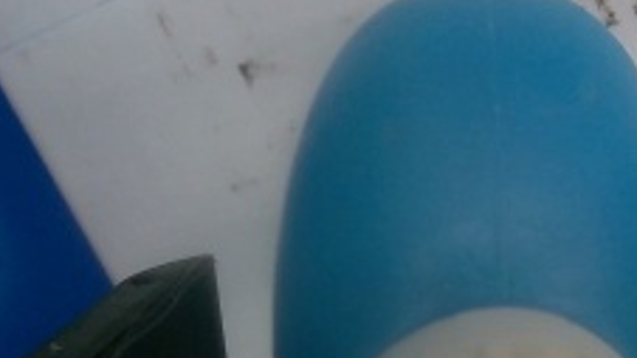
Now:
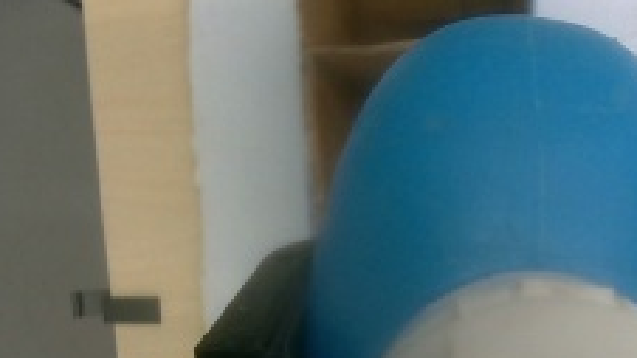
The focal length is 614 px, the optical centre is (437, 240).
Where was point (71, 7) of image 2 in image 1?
out of view
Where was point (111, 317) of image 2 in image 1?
out of view
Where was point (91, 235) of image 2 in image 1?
out of view
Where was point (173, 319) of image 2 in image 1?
out of view
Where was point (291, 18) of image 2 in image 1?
out of view
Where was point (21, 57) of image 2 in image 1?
out of view
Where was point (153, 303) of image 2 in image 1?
out of view
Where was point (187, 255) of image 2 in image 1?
out of view
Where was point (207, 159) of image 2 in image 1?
out of view
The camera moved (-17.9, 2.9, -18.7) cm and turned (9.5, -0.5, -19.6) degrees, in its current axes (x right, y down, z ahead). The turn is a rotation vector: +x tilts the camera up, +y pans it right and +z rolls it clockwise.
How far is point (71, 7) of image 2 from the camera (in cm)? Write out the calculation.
Same point in image 1: out of view, so can't triangulate
Depth by eye ≈ 110.1 cm
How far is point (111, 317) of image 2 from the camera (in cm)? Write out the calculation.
Same point in image 1: out of view, so can't triangulate
Depth by eye ≈ 46.2 cm
